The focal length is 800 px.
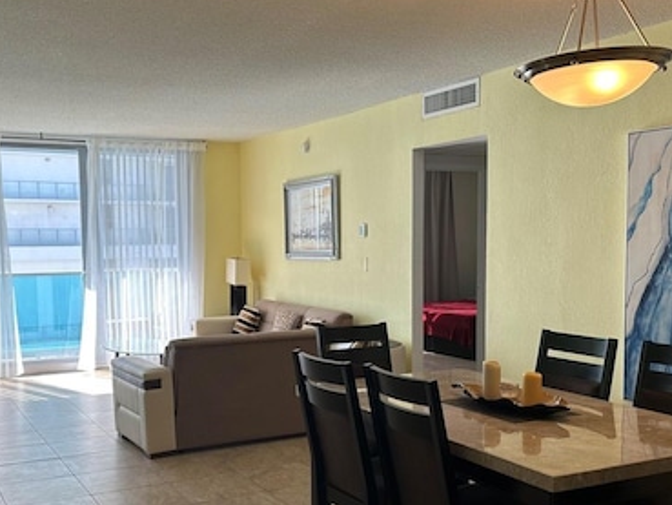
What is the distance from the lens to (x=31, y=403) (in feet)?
21.4

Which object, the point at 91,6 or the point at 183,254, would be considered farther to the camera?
the point at 183,254

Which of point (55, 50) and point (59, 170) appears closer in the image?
point (55, 50)

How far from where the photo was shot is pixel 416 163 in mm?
6188

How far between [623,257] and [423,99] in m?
2.16

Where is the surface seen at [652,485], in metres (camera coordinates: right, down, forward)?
(0.93, 0.69, 2.39)

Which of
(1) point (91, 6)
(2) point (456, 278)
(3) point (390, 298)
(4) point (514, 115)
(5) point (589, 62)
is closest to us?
(5) point (589, 62)

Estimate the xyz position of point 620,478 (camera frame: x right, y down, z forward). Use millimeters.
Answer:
(781, 625, 2228)

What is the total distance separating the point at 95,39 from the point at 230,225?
4919mm

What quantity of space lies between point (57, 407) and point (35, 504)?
2.49 meters

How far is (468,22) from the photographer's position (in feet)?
13.4

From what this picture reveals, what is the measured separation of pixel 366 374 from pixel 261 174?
20.2 ft

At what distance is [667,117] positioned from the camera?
423cm

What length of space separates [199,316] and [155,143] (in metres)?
1.94

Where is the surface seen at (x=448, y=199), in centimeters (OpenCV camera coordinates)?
(135, -63, 984)

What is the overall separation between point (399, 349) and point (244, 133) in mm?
3378

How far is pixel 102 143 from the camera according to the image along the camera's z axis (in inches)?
324

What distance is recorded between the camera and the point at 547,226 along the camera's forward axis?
4.96m

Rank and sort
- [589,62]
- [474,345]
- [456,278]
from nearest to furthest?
[589,62], [474,345], [456,278]

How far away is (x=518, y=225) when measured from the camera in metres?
5.18

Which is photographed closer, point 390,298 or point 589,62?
point 589,62

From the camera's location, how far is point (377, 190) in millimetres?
6578

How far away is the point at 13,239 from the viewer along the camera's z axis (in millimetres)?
8441
